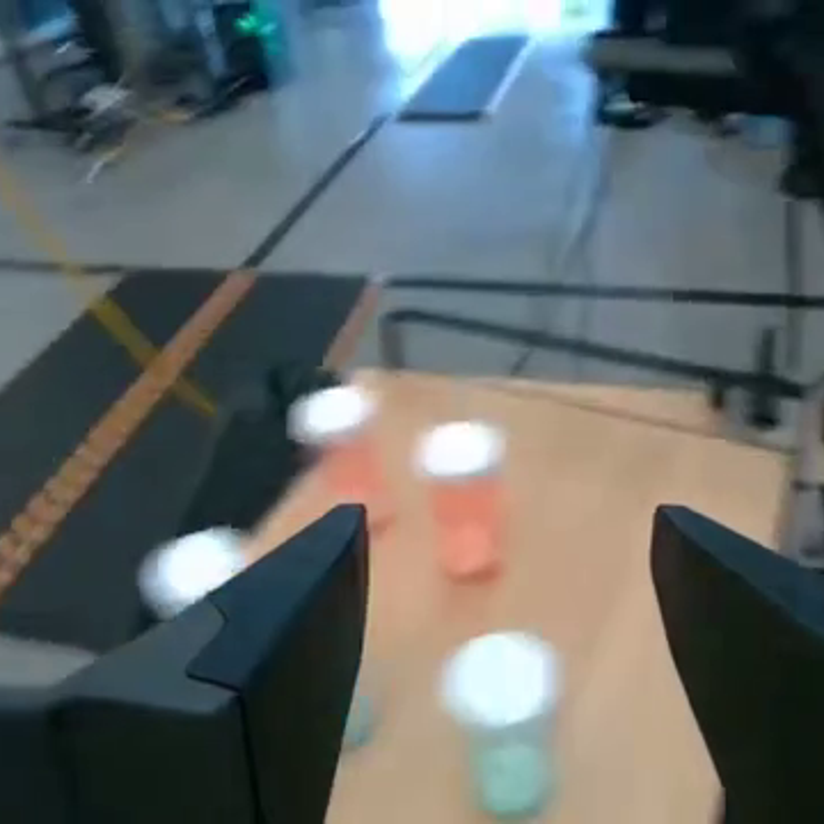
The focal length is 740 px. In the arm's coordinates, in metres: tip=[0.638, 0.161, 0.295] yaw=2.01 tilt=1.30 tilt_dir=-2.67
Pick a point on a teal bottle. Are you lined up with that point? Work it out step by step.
Teal bottle: at (502, 724)
Going straight down, the gripper lands: below the image
Gap right in the image ≈ -0.005 m
Gap up in the image ≈ 0.024 m
Image right, in the arm's axes = (cos(yaw), sin(yaw)) = (cos(2.01), sin(2.01)) = (-0.425, 0.905)
Image up, in the arm's axes = (-sin(yaw), cos(yaw)) = (-0.905, -0.425)
Move = gap right * image right + gap up * image up = -0.005 * (-0.425, 0.905) + 0.024 * (-0.905, -0.425) = (-0.020, -0.015) m
New position = tip + move = (0.638, 0.161) + (-0.020, -0.015) = (0.618, 0.146) m
Distance to move = sqrt((-0.020)^2 + (-0.015)^2) = 0.025 m
Lined up (within 0.02 m)? 0.025 >= 0.02, so no
